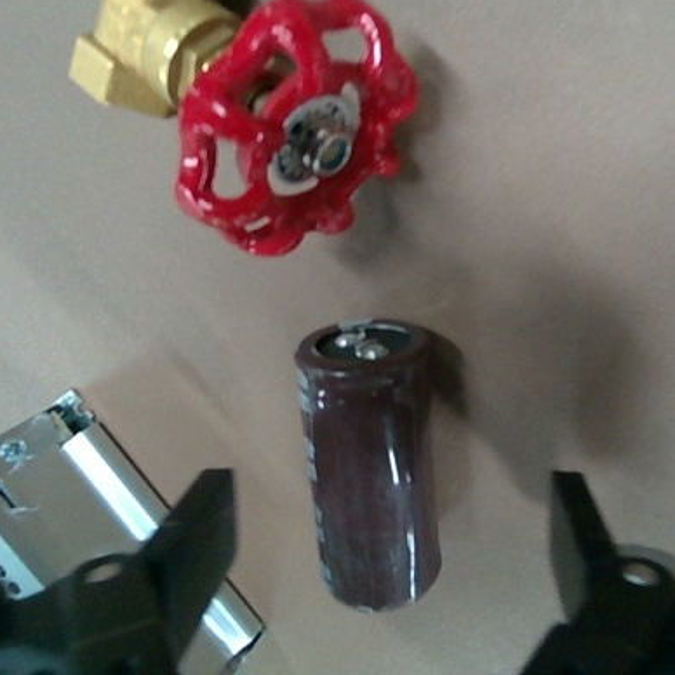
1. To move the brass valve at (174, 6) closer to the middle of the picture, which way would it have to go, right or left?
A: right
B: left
A
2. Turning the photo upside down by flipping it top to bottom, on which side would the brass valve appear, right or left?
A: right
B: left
B
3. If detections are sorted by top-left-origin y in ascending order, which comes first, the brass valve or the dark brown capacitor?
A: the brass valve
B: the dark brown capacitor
A
